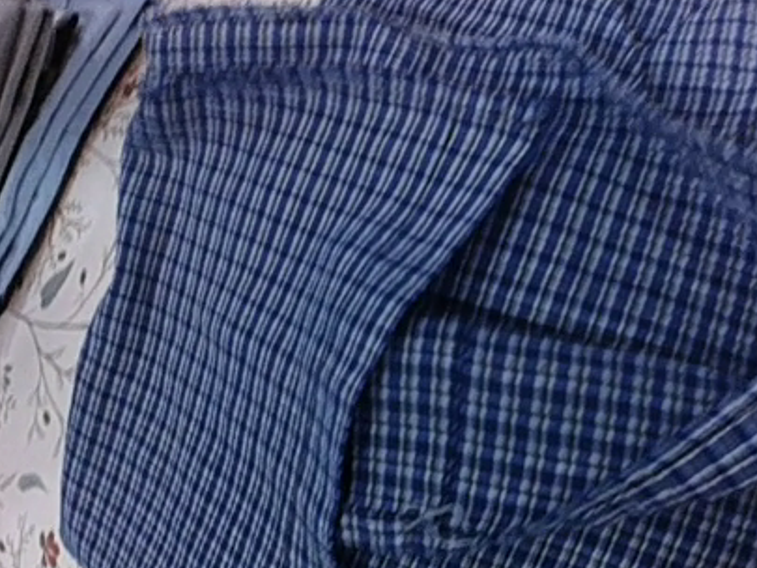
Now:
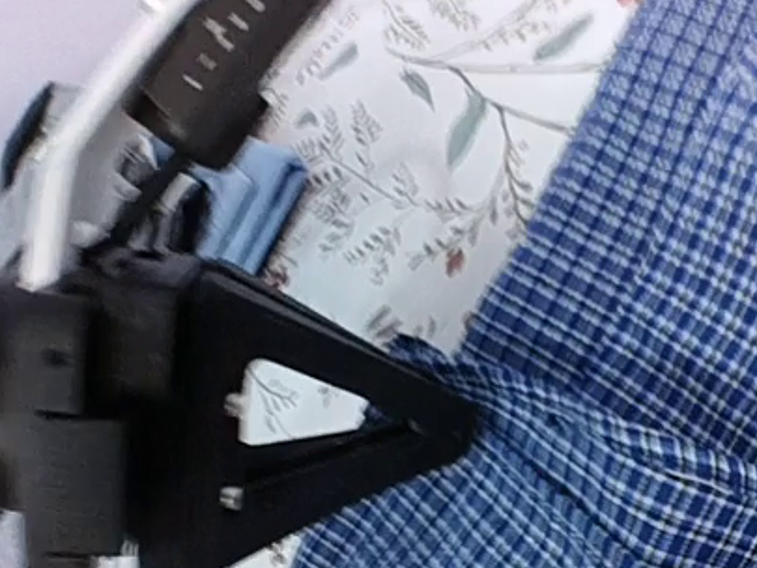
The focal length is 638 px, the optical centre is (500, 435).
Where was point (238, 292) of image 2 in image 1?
moved
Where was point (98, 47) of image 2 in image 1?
out of view
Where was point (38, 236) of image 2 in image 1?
out of view
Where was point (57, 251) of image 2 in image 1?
out of view
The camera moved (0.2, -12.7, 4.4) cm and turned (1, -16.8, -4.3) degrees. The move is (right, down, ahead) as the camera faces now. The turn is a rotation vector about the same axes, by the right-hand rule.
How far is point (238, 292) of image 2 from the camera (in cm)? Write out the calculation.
Same point in image 1: it moved, so can't triangulate
Depth ≈ 12.0 cm
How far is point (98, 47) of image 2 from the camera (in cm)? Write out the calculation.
Same point in image 1: out of view, so can't triangulate
Depth ≈ 39.4 cm
